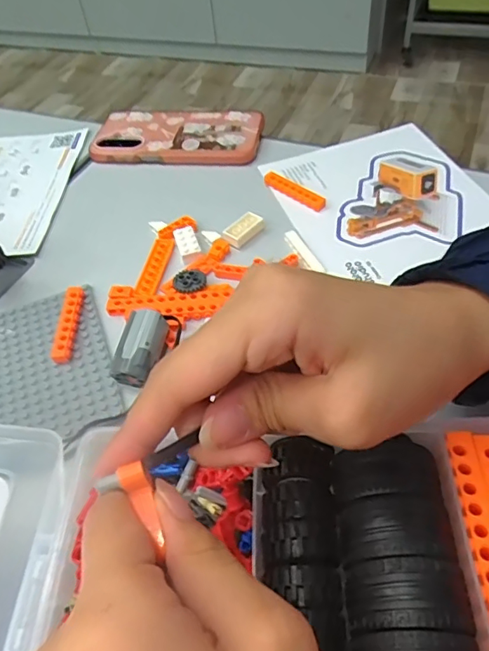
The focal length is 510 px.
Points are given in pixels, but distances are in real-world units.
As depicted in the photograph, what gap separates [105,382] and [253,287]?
20.4 centimetres

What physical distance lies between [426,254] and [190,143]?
25.3 centimetres

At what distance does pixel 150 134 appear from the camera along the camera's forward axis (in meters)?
0.509

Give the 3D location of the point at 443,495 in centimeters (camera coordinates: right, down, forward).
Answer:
(7.9, 6.8, 20.1)

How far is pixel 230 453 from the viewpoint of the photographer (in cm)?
17.9

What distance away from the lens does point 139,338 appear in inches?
12.82

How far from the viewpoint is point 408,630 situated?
0.531ft

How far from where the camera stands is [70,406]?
1.063ft

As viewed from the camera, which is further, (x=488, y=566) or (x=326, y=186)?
(x=326, y=186)

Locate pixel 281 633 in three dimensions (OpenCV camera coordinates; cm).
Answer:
(0.9, 7.8, 12.8)

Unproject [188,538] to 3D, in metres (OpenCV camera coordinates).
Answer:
(-0.017, 0.066, 0.157)

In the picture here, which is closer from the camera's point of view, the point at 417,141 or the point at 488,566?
the point at 488,566

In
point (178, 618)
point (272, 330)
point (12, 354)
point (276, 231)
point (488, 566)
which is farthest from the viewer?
point (276, 231)

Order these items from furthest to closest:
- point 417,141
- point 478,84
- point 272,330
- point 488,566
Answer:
point 478,84 → point 417,141 → point 488,566 → point 272,330

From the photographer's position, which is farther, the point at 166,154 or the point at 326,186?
the point at 166,154

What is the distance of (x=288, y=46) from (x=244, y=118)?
5.774 ft

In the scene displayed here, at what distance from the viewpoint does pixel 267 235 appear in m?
0.419

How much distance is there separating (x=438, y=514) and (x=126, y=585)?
0.121 m

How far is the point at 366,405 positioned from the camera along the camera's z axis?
0.503 feet

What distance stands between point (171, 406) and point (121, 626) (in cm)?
6.3

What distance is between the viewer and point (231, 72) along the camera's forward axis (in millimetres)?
1796

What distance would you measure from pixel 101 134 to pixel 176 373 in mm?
424

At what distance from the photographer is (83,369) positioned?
342 mm
